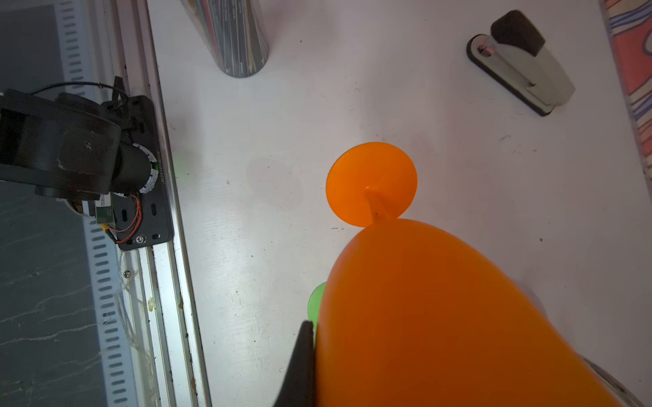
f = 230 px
Operator: How much extra distance from the camera does the spot at pixel (258, 364) have compared with the spot at pixel (45, 182)? In cm, please. Round it.
Robot: About 13 cm further away.
Operator: Estimate the distance that separates the spot at pixel (165, 373) and the spot at pixel (179, 239). In cm, please. Round it.
Robot: Somewhere around 17 cm.
Operator: What distance separates the spot at pixel (411, 90) from the camera? In cm, please. Round it.
Robot: Roughly 35 cm.
Operator: Say the depth of the spot at pixel (305, 105). In cm, please. Round it.
Robot: I'd estimate 34 cm.
Operator: Work out how far the spot at pixel (94, 297) is from the camera's viewpoint. In cm, please. Round it.
Robot: It's 31 cm away.
